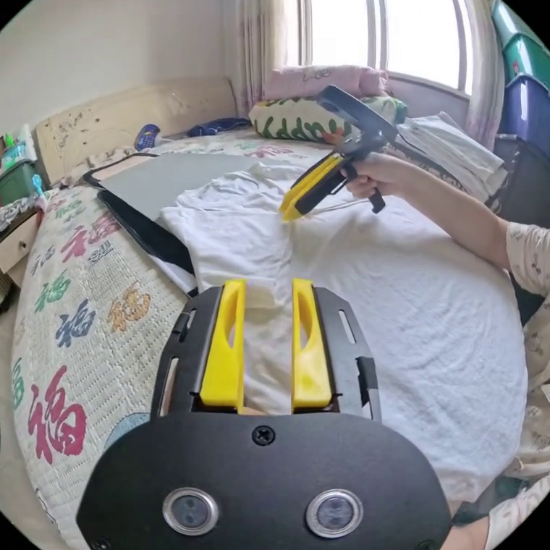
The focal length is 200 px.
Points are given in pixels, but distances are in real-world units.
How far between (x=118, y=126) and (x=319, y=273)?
8.067 feet

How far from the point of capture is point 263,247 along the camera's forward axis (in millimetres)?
342

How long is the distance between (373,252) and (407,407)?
236 millimetres

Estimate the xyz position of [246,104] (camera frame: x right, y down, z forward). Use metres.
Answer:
(-0.342, -2.103, 1.976)

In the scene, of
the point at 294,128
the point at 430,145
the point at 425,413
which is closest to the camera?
the point at 425,413

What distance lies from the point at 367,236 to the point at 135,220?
0.551 meters

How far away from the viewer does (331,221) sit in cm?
38.3

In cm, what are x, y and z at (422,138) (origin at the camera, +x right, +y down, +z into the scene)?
(59.5, -54.5, 57.4)

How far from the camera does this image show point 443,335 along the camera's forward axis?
0.685 feet

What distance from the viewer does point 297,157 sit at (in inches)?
32.78

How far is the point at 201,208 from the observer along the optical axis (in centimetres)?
45.8

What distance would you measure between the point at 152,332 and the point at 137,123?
7.972 feet

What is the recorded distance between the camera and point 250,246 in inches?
13.54

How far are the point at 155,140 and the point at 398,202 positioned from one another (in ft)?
7.486

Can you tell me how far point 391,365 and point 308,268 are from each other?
6.94 inches

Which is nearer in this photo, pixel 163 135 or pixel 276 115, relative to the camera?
pixel 276 115

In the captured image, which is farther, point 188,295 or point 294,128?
point 294,128

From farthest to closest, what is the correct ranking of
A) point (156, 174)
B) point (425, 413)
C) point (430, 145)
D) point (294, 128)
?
1. point (294, 128)
2. point (156, 174)
3. point (430, 145)
4. point (425, 413)

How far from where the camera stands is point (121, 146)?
4.651ft

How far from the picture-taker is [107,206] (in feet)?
1.859

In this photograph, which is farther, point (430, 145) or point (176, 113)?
point (176, 113)

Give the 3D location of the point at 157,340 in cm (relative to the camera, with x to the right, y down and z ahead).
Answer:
(-15.5, 8.6, 23.3)

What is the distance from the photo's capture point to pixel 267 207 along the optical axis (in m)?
0.452
